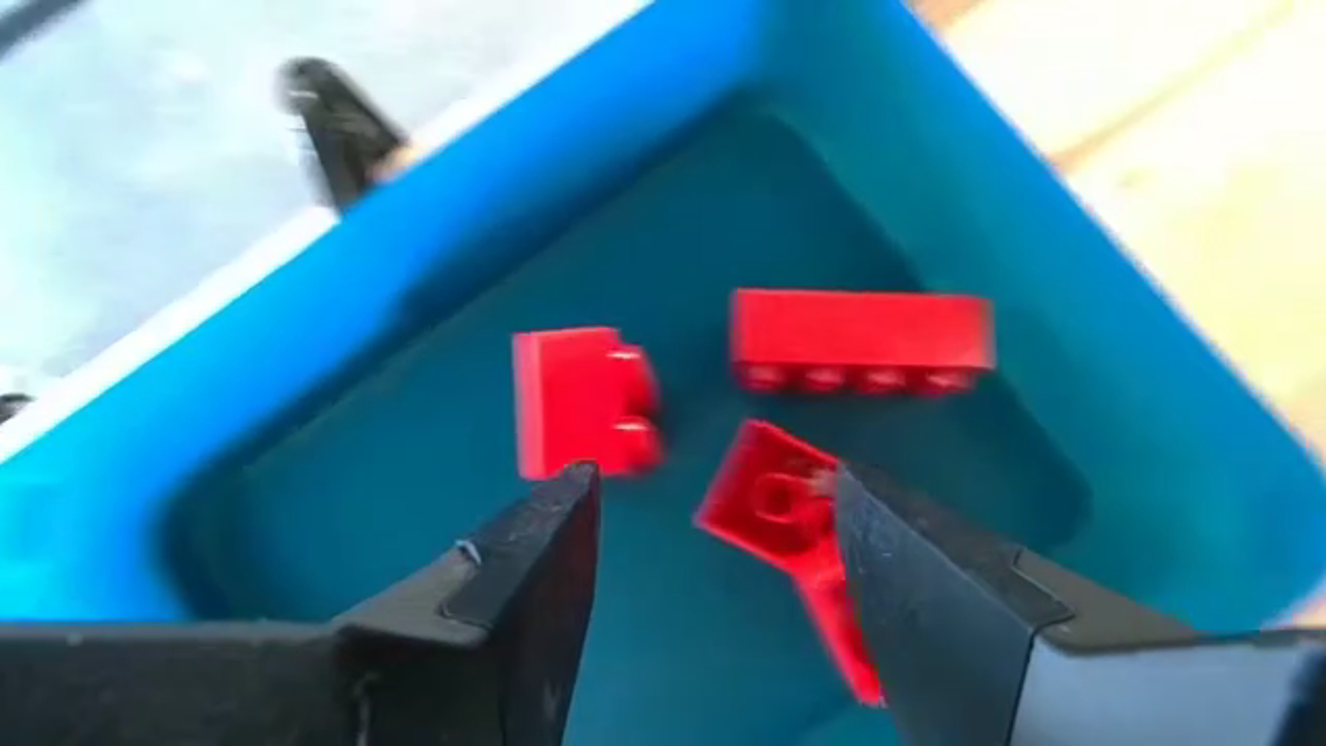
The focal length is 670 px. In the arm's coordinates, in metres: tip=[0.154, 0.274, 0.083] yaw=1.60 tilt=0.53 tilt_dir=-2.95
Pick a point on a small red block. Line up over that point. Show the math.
Small red block: at (771, 508)
Spot straight below the gripper: (732, 498)
Error right in the image: about 0.011 m
Error up in the image: about -0.002 m
Image right, in the arm's axes = (cos(yaw), sin(yaw)) = (cos(1.60), sin(1.60)) = (-0.029, 1.000)
Image up, in the arm's axes = (-sin(yaw), cos(yaw)) = (-1.000, -0.029)
Move = error right * image right + error up * image up = 0.011 * (-0.029, 1.000) + (-0.002) * (-1.000, -0.029) = (0.002, 0.011) m
Goal = tip + move = (0.154, 0.274) + (0.002, 0.011) = (0.156, 0.285) m
Distance to move = sqrt(0.002^2 + 0.011^2) = 0.011 m
Lined up before the move (within 0.02 m)? 0.011 < 0.02, so yes
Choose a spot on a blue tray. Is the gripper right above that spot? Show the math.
Blue tray: at (1161, 417)
Spot straight below the gripper: (732, 498)
Error right in the image: about 0.104 m
Error up in the image: about 0.018 m
Image right, in the arm's axes = (cos(yaw), sin(yaw)) = (cos(1.60), sin(1.60)) = (-0.029, 1.000)
Image up, in the arm's axes = (-sin(yaw), cos(yaw)) = (-1.000, -0.029)
Move = error right * image right + error up * image up = 0.104 * (-0.029, 1.000) + 0.018 * (-1.000, -0.029) = (-0.021, 0.103) m
Goal = tip + move = (0.154, 0.274) + (-0.021, 0.103) = (0.133, 0.377) m
Distance to move = sqrt((-0.021)^2 + 0.103^2) = 0.105 m
Lined up (within 0.02 m)? 0.105 >= 0.02, so no
